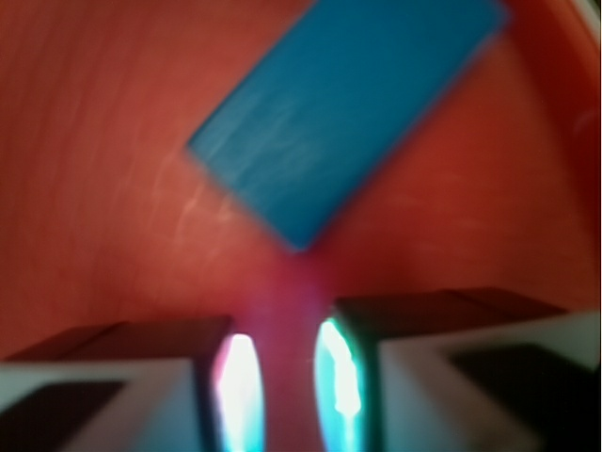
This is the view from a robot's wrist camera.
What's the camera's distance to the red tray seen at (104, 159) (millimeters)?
~78 millimeters
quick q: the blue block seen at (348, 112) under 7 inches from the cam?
Yep
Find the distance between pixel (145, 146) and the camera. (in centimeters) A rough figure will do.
~8 centimeters
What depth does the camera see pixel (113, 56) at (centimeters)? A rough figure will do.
~8 centimeters
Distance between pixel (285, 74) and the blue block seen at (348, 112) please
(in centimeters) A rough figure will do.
~2 centimeters
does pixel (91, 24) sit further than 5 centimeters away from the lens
Yep
